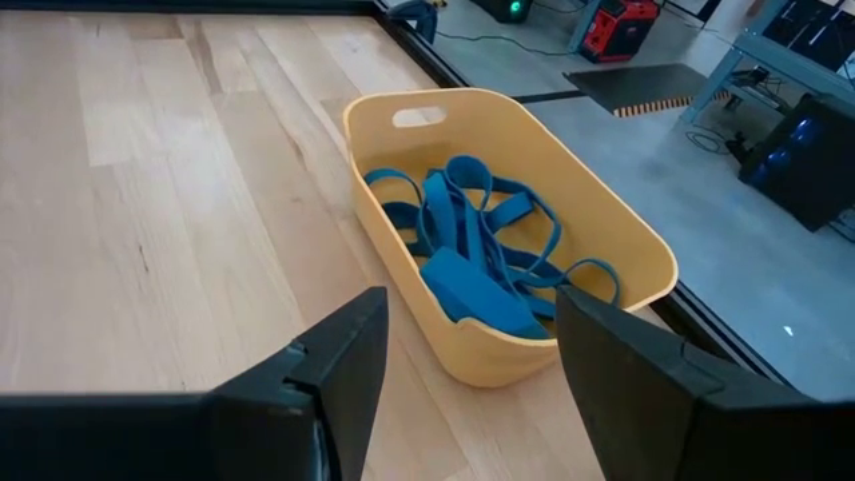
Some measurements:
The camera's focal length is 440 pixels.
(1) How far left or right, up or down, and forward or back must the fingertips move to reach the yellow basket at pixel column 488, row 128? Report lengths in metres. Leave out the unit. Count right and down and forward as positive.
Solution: 0.038, -0.015, 0.258
